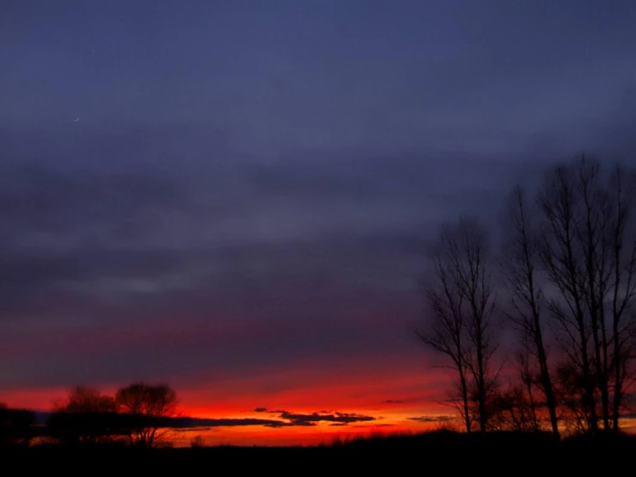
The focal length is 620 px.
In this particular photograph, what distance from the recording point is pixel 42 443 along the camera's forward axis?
29.3 m

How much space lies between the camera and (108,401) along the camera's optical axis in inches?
2265

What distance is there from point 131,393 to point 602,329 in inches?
1729

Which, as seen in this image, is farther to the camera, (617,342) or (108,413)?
(108,413)

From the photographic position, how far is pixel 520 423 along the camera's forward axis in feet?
105

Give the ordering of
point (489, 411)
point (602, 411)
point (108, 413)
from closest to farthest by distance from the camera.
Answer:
1. point (602, 411)
2. point (489, 411)
3. point (108, 413)

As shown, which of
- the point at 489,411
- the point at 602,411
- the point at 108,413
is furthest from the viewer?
the point at 108,413

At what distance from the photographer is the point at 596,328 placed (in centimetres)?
2695

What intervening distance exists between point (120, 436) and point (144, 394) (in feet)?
38.8

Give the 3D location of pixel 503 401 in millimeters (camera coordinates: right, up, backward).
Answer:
(9712, -8560, -32750)

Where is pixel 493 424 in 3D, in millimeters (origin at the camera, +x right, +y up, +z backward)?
(9092, -9605, -32312)

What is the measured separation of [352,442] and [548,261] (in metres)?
12.4

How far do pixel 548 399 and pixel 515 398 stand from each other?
3.45m

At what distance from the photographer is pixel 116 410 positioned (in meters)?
55.6

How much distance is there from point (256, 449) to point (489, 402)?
1291 centimetres

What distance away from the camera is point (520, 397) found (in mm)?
34000

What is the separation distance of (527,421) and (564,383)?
10.6 ft

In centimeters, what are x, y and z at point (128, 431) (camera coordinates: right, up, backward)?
(-1498, -1529, -4938)

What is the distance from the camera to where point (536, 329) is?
3109 cm

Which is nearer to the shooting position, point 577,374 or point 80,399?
point 577,374

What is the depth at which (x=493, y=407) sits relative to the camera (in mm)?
32406

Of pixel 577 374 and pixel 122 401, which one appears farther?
pixel 122 401

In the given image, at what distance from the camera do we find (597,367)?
26.5 metres
